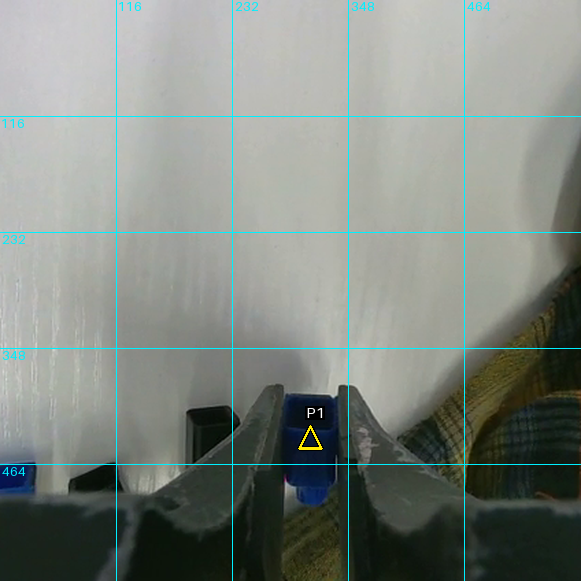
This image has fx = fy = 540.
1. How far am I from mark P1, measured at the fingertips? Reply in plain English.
The gap from the gripper tips to mark P1 is around 1.9 cm.
